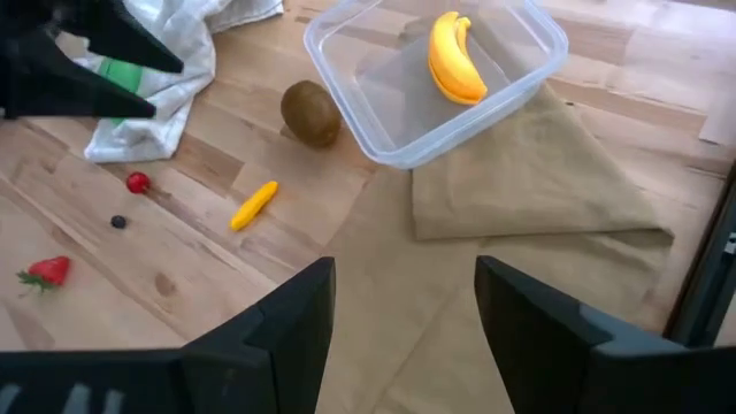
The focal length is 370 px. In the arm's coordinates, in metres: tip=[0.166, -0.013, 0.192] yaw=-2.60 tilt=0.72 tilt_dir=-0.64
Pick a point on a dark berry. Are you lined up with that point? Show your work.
Dark berry: pixel (117, 220)
Going straight down, the gripper lands at: (470, 303)
Error right in the image ≈ -0.383 m
Error up in the image ≈ 0.094 m
Image right, in the arm's axes = (cos(yaw), sin(yaw)) = (cos(-2.60), sin(-2.60)) = (-0.857, -0.516)
Image up, in the arm's axes = (-sin(yaw), cos(yaw)) = (0.516, -0.857)
Move = error right · image right + error up · image up = -0.383 · (-0.857, -0.516) + 0.094 · (0.516, -0.857) = (0.377, 0.117) m
Target = tip + move = (0.166, -0.013) + (0.377, 0.117) = (0.543, 0.104) m
Length of the move = √(0.377² + 0.117²) = 0.395 m
Lined up (within 0.02 m)? 0.395 ≥ 0.02, so no
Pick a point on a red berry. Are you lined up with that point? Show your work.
Red berry: pixel (138, 183)
Going straight down, the gripper lands at: (470, 303)
Error right in the image ≈ -0.357 m
Error up in the image ≈ 0.134 m
Image right, in the arm's axes = (cos(yaw), sin(yaw)) = (cos(-2.60), sin(-2.60)) = (-0.857, -0.516)
Image up, in the arm's axes = (-sin(yaw), cos(yaw)) = (0.516, -0.857)
Move = error right · image right + error up · image up = -0.357 · (-0.857, -0.516) + 0.134 · (0.516, -0.857) = (0.375, 0.069) m
Target = tip + move = (0.166, -0.013) + (0.375, 0.069) = (0.541, 0.056) m
Length of the move = √(0.375² + 0.069²) = 0.381 m
Lined up (within 0.02 m)? 0.381 ≥ 0.02, so no
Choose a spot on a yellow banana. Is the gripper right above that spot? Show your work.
Yellow banana: pixel (453, 58)
Going straight down, the gripper lands at: (470, 303)
Error right in the image ≈ 0.004 m
Error up in the image ≈ 0.208 m
Image right, in the arm's axes = (cos(yaw), sin(yaw)) = (cos(-2.60), sin(-2.60)) = (-0.857, -0.516)
Image up, in the arm's axes = (-sin(yaw), cos(yaw)) = (0.516, -0.857)
Move = error right · image right + error up · image up = 0.004 · (-0.857, -0.516) + 0.208 · (0.516, -0.857) = (0.104, -0.180) m
Target = tip + move = (0.166, -0.013) + (0.104, -0.180) = (0.270, -0.193) m
Length of the move = √(0.104² + (-0.180)²) = 0.208 m
Lined up (within 0.02 m)? 0.208 ≥ 0.02, so no
